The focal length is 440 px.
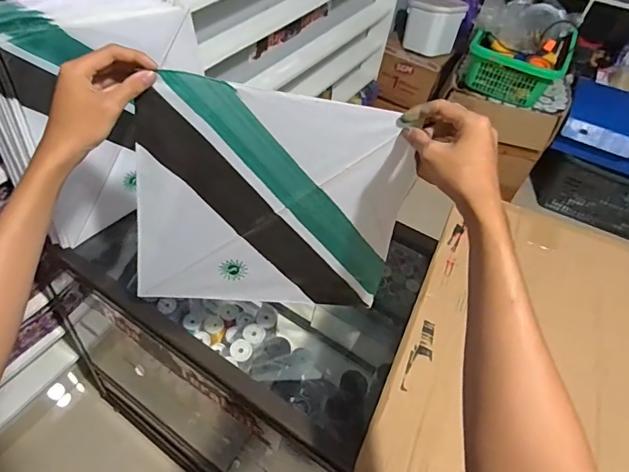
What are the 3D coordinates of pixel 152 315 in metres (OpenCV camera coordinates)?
(-0.258, 0.123, 0.682)

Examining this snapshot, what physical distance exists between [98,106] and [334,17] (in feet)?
5.03

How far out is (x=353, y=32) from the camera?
6.060 ft

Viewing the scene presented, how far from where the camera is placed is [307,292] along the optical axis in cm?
67.3

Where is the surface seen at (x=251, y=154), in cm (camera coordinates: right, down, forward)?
(-7.7, -9.8, 50.7)

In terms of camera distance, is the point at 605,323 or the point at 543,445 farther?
the point at 605,323

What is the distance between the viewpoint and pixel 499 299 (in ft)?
1.25

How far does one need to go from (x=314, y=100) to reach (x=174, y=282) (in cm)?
34.1

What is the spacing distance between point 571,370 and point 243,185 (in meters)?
0.58

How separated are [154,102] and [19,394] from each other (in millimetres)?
1120

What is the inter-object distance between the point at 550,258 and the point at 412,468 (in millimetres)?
494

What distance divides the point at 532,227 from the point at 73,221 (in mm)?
868

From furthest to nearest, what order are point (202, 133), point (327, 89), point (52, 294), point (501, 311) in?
point (327, 89)
point (52, 294)
point (202, 133)
point (501, 311)

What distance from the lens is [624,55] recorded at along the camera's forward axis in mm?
2337

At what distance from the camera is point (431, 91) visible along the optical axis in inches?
87.46

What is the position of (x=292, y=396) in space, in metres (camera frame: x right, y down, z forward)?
(-0.050, 0.315, 0.906)

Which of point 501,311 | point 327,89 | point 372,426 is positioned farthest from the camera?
point 327,89

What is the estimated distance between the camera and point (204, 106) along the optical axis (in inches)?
18.20

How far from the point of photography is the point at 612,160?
1970mm

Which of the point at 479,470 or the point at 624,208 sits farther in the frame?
the point at 624,208

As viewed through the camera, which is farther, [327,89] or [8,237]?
[327,89]

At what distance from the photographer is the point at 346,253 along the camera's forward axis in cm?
63.3

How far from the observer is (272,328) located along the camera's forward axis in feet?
3.00
